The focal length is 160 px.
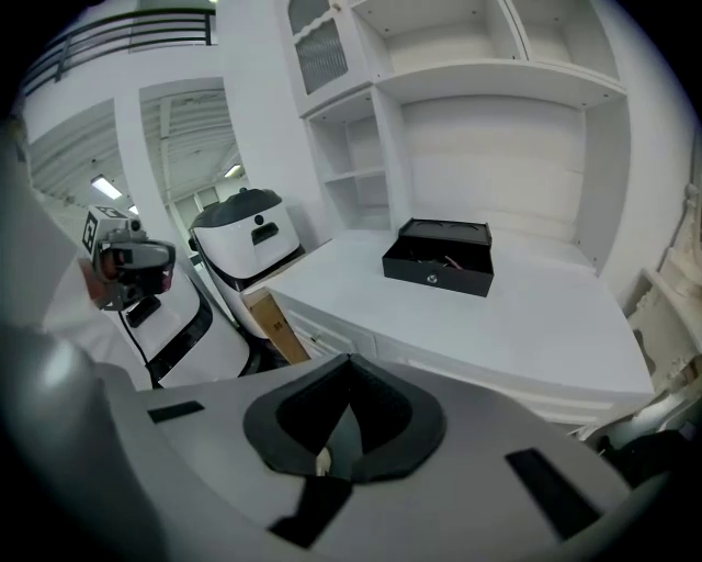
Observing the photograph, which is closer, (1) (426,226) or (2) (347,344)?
(2) (347,344)

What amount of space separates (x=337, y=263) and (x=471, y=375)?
1.431 feet

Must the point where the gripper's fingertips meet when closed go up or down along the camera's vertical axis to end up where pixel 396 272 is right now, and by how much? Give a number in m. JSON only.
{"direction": "up", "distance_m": 0.064}

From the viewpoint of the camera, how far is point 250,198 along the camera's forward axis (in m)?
0.715

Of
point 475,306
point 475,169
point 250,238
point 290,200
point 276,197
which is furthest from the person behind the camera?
point 290,200

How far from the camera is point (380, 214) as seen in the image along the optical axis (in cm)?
75.2

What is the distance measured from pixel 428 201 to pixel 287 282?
617 millimetres

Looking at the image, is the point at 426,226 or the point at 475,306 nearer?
the point at 475,306

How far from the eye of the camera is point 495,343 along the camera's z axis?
0.658ft

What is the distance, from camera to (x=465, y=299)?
0.952 feet

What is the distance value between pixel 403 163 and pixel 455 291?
477 millimetres

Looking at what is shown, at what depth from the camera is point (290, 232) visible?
3.117 ft

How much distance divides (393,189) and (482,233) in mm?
289

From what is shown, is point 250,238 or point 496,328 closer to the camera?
point 496,328

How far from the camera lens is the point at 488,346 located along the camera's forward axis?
0.200 meters

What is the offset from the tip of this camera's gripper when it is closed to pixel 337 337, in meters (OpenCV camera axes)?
(-0.029, 0.095, 0.286)

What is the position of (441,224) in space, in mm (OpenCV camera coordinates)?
(273, -162, 456)

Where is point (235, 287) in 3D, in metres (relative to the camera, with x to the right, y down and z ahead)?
(-0.614, 0.050, 0.768)

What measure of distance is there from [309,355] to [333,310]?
1.520 ft

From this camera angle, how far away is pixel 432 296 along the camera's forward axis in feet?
1.037

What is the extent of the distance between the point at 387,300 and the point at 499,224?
1.823 feet

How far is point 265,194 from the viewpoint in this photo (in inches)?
31.29

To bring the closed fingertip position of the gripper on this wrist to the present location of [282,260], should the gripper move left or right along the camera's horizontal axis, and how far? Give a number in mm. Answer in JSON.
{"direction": "left", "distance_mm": 399}

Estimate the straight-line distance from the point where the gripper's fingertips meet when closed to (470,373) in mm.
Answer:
238

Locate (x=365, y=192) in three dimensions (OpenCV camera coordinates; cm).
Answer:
(6.6, -39.9, 72.6)

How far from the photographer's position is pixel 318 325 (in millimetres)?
417

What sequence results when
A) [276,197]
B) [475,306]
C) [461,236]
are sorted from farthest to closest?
[276,197] > [461,236] > [475,306]
